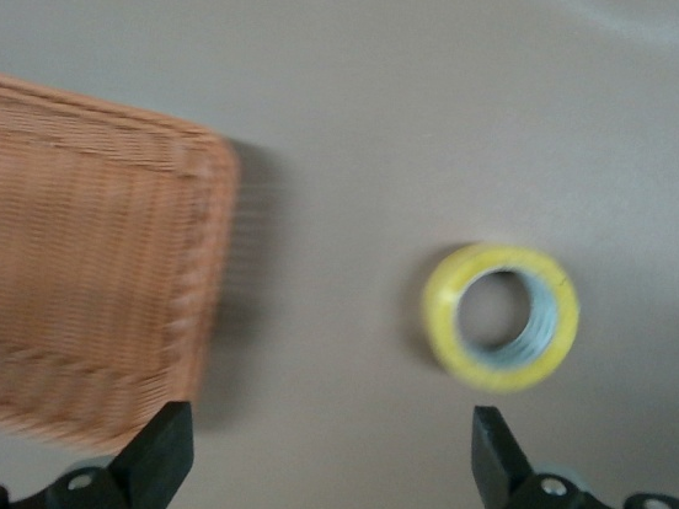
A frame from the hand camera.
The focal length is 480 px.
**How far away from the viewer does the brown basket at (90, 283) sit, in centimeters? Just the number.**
39.5

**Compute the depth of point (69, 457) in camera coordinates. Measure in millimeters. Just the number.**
410

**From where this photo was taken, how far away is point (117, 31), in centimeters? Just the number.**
37.8

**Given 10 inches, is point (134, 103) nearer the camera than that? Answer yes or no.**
No.

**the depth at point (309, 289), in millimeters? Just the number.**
392

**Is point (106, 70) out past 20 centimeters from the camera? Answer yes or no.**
Yes.

